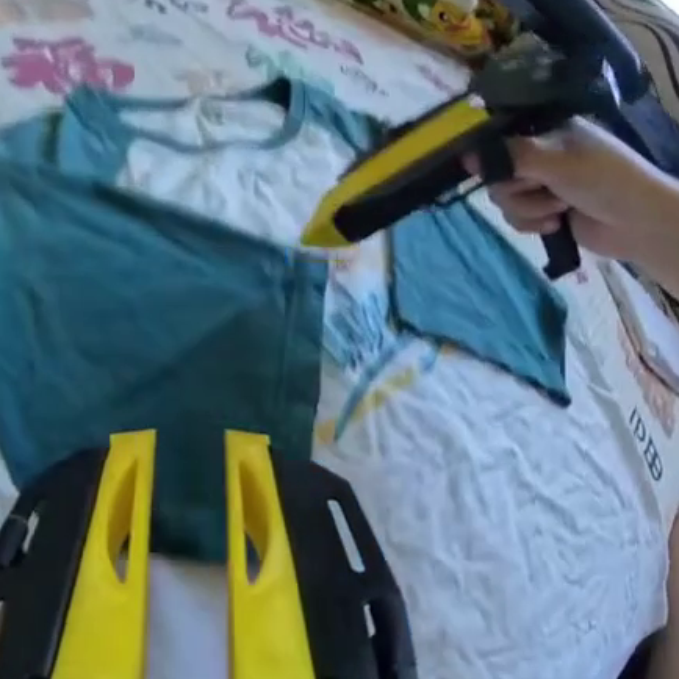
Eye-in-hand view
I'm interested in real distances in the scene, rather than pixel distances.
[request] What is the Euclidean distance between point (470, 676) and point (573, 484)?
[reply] 237 millimeters.
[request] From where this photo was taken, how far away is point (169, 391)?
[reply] 256 millimeters.
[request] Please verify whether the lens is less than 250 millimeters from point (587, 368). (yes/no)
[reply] No.
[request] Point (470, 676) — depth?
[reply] 271 millimeters.
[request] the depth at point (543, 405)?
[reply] 465 millimeters.
